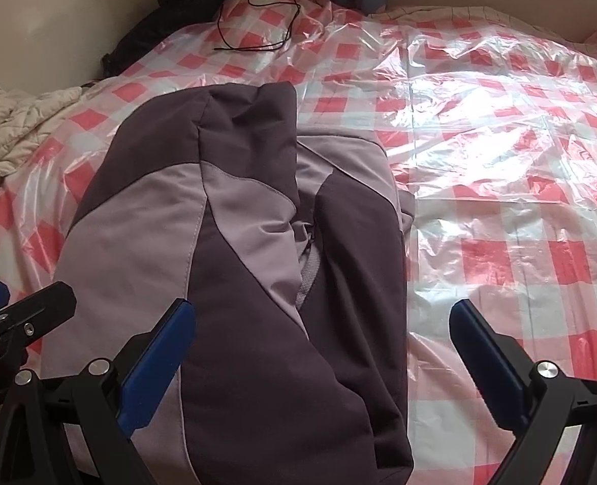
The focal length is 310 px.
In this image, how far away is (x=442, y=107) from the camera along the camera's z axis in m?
0.481

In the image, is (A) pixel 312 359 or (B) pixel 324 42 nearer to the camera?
(A) pixel 312 359

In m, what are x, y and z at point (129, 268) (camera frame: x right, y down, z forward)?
(-0.098, 0.017, 0.163)

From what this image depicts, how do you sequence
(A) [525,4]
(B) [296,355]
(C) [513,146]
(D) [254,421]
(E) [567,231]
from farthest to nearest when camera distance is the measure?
1. (A) [525,4]
2. (C) [513,146]
3. (E) [567,231]
4. (B) [296,355]
5. (D) [254,421]

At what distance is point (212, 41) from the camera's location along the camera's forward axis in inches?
26.84

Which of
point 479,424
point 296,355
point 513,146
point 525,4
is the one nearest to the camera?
point 296,355

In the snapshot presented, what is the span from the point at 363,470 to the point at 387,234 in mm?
157

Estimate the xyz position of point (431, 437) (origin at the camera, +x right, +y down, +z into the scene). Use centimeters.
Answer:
(10.1, 15.8, 19.7)

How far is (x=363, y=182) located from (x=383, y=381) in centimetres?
16.0

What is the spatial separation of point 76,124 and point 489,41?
930 mm

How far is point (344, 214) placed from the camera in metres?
0.220

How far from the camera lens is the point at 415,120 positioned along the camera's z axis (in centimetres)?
47.3

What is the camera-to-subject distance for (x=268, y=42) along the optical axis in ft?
2.270

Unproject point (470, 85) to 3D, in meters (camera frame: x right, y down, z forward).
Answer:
(0.353, -0.320, 0.516)

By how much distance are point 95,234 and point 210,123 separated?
0.118m

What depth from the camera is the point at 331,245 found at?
8.01 inches

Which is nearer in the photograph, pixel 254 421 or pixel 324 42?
pixel 254 421

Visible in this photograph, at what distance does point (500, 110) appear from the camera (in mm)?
442

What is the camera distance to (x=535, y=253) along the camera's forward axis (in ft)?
0.899

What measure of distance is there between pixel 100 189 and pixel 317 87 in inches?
20.39

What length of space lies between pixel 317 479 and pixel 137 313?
0.120m

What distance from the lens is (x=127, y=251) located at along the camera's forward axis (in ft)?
0.555
